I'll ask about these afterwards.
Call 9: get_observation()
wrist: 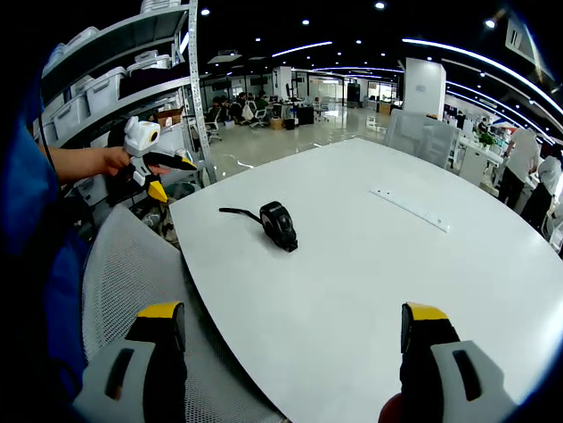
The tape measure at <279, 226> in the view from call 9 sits 15.2 inches from the camera.
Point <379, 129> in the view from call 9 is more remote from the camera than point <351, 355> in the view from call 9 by 165.0 inches.
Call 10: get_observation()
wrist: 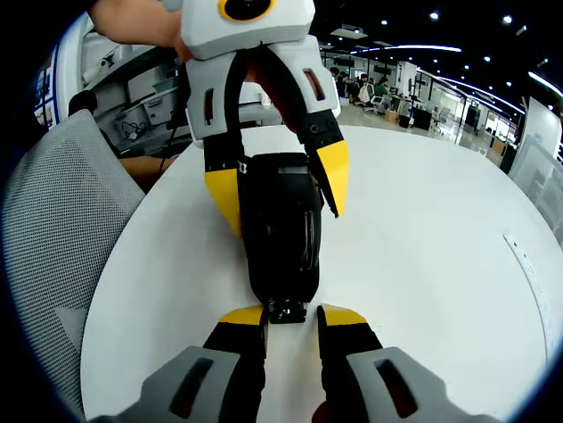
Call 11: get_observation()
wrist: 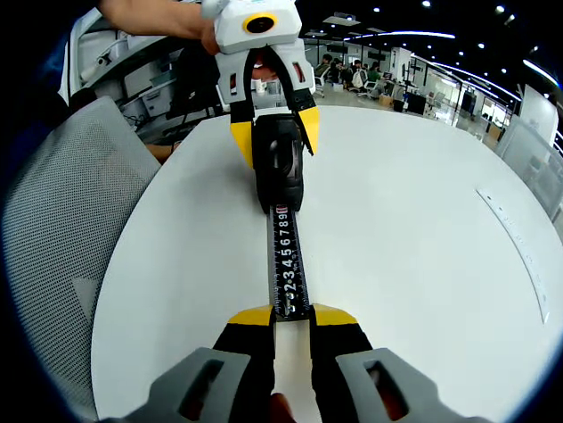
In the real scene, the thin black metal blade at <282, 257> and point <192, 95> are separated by 47.2 inches, point to point.
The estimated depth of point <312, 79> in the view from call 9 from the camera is 209.2 inches.
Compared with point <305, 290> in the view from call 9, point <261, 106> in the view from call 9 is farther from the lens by 179.7 inches.
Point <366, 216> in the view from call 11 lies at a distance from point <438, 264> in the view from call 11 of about 3.7 inches.
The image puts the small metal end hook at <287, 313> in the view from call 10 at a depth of 4.2 inches.
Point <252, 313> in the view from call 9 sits 11.4 inches from the camera.
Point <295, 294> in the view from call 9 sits 12.5 inches from the camera.
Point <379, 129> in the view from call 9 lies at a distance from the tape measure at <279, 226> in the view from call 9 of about 211.1 inches.
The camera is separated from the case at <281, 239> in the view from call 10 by 3.9 inches.
